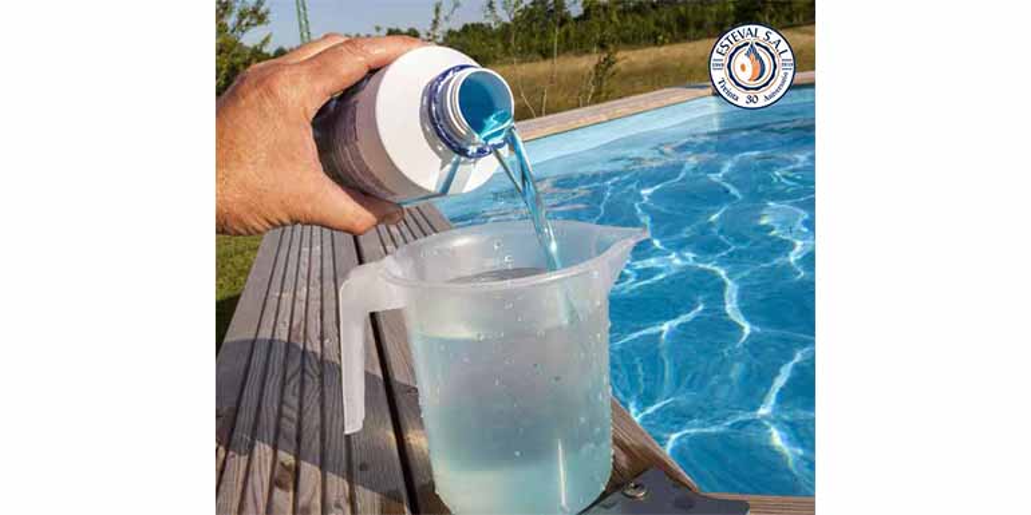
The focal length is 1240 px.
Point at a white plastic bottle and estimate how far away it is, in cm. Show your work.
Pixel: (414, 127)
Endpoints: (320, 159), (510, 95)
Apparent size = √((510 − 320)² + (159 − 95)²) = 200 px
True size ≈ 15.0 cm
Distance from the camera = focal length × true size / apparent size = 1240 × 15.0 / 200 = 93.0 cm
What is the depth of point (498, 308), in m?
0.84
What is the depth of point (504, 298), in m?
0.84
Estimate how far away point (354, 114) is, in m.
0.94
